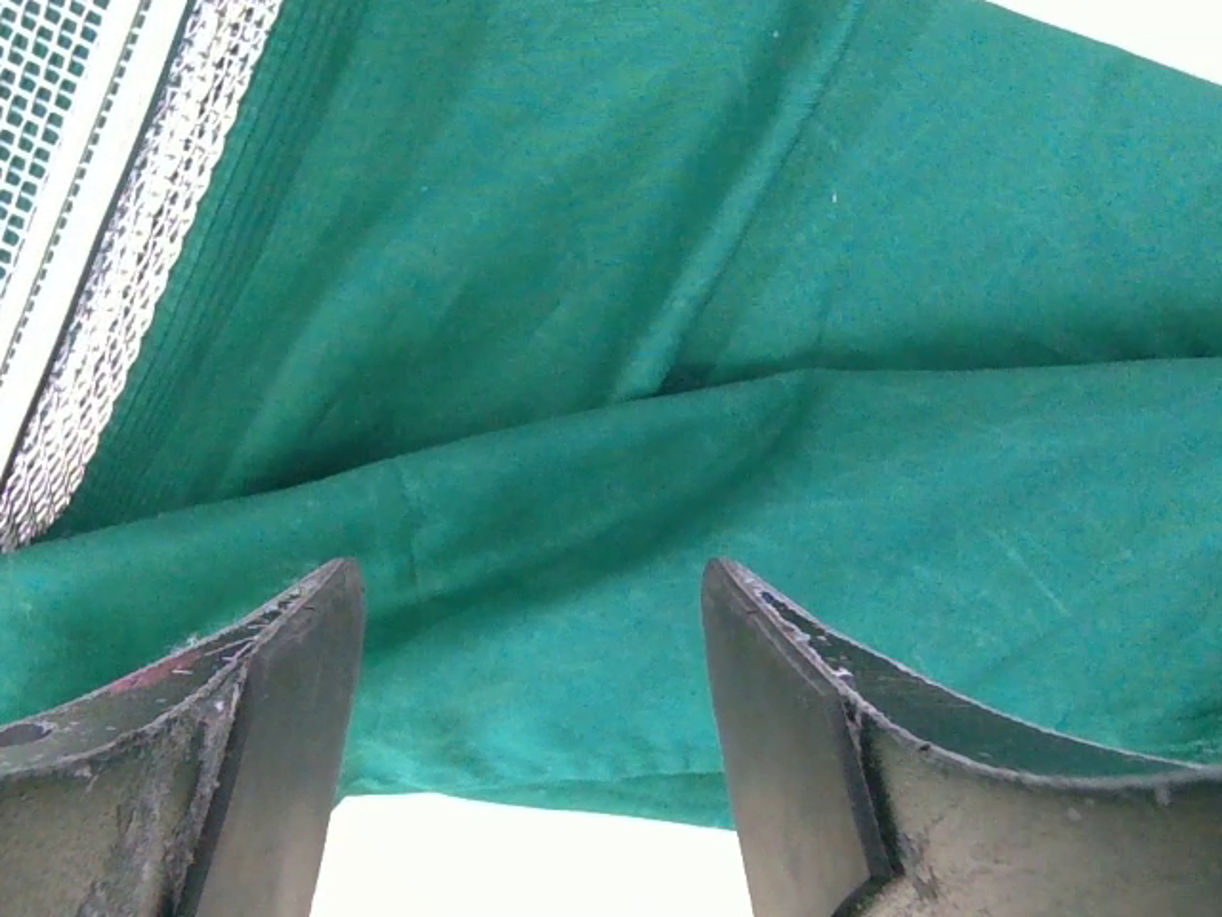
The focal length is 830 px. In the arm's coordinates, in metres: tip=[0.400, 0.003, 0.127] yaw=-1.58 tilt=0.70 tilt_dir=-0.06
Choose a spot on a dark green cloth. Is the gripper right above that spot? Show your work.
Dark green cloth: pixel (848, 295)
Going straight down, the gripper lands at: (525, 494)
Gap right in the picture ≈ 0.097 m
Gap up in the picture ≈ 0.054 m
Picture right, in the arm's axes = (cos(yaw), sin(yaw)) = (cos(-1.58), sin(-1.58)) = (-0.009, -1.000)
Picture up, in the arm's axes = (-sin(yaw), cos(yaw)) = (1.000, -0.009)
Move = gap right × picture right + gap up × picture up = 0.097 × (-0.009, -1.000) + 0.054 × (1.000, -0.009) = (0.053, -0.097) m
Goal = tip + move = (0.400, 0.003) + (0.053, -0.097) = (0.453, -0.094) m
Distance to move = √(0.053² + (-0.097)²) = 0.111 m
Lined up (within 0.02 m)? 0.111 ≥ 0.02, so no
